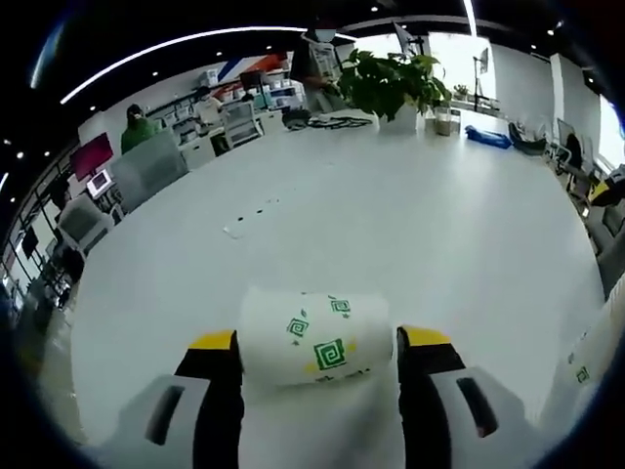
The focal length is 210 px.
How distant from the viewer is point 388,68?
417mm

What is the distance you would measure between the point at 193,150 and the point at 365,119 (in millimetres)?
2177

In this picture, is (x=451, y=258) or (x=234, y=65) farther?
(x=234, y=65)

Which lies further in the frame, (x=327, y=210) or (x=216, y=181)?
(x=216, y=181)

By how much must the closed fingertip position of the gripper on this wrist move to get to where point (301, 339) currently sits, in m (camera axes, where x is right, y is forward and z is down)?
(-0.007, -0.020, 0.009)

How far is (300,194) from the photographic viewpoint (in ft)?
1.13

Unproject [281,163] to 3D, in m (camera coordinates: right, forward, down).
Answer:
(-0.091, 0.499, -0.179)

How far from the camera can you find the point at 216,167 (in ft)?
2.08

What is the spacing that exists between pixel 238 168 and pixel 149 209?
1.106ft

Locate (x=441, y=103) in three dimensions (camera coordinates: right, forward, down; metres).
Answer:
(0.401, 0.475, -0.421)

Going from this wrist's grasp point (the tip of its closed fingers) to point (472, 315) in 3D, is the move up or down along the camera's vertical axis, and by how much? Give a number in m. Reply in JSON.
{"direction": "down", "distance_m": 0.022}

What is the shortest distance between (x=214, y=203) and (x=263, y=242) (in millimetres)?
210

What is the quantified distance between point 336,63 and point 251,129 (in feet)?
5.49

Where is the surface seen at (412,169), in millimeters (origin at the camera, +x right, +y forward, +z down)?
(185, 358, -125)

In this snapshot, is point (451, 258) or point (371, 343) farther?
point (451, 258)

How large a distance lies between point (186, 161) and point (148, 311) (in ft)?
8.08

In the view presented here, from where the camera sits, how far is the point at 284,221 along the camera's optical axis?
0.960 feet

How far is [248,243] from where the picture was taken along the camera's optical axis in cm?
26.8

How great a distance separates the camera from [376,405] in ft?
0.34

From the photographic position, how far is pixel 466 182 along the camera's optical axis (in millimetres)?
297

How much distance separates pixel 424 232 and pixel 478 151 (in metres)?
0.43

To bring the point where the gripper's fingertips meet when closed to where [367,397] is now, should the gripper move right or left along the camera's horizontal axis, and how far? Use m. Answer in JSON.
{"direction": "right", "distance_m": 0.038}

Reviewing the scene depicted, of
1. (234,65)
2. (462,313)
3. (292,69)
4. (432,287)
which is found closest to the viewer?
(462,313)

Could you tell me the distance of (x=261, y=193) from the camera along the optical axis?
380mm

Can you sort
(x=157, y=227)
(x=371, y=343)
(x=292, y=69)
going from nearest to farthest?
1. (x=371, y=343)
2. (x=157, y=227)
3. (x=292, y=69)

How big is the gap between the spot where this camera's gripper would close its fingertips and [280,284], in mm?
89

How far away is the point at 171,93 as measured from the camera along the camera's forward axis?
2951 millimetres
